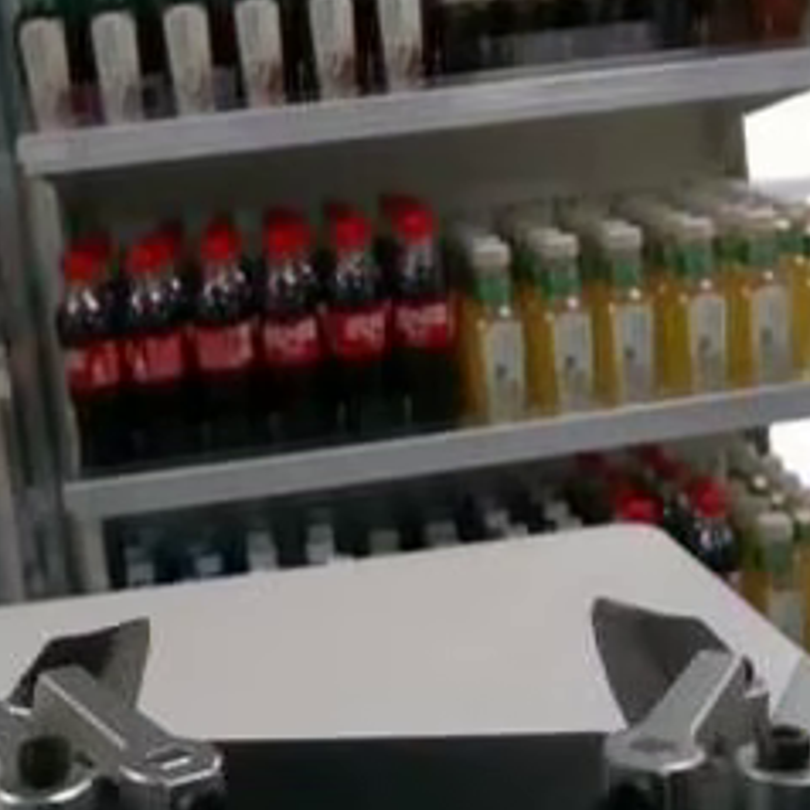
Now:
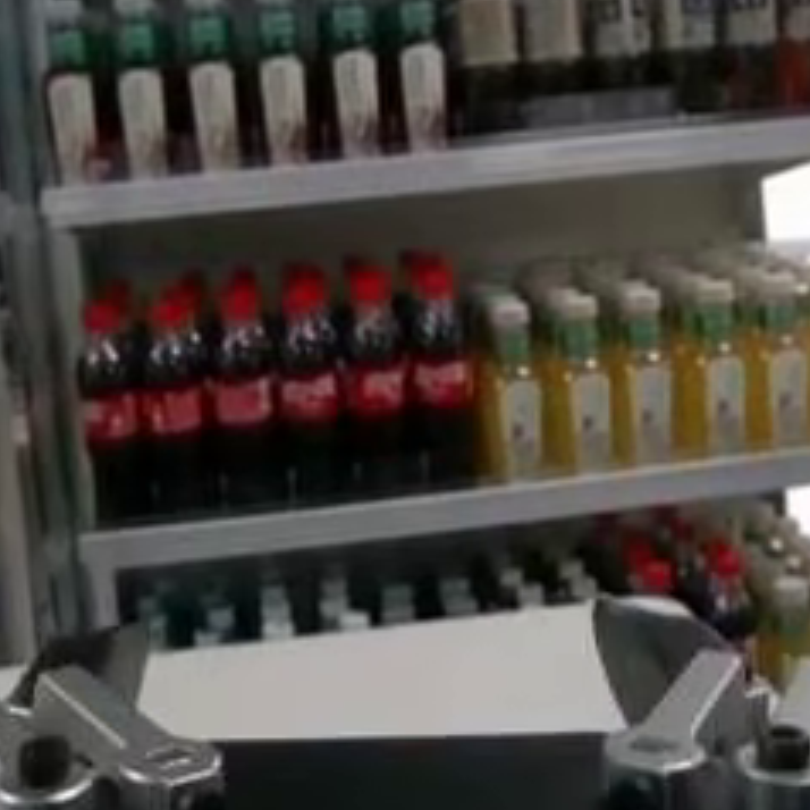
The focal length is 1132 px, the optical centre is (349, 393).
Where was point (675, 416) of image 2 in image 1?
[657, 355]
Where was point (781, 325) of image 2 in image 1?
[762, 261]
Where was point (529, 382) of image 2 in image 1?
[511, 323]
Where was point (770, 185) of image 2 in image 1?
[752, 121]
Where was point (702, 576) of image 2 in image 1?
[686, 514]
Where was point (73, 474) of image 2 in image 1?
[56, 424]
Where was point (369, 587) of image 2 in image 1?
[355, 530]
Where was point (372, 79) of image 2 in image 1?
[348, 19]
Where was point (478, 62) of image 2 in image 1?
[455, 0]
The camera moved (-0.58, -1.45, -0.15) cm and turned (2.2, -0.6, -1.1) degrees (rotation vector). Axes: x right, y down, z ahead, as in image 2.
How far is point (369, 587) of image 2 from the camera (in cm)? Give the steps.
In image 1: (355, 530)
Lens distortion: small
Without the rotation = (355, 530) rotated by (-2.2, 0.6, 1.1) degrees = (364, 575)
Disparity in y = 575 - 587 = -12 px
Pixels from centre = 575 - 393 = 182 px
Depth = (focal length × move down - pixels from centre × move ahead) / disparity = (1132 × (-1.45) - 182 × (-0.15)) / (-12) = (-1641.4 - (-27.3)) / (-12) = -1614.1 / (-12) = 134.5 cm
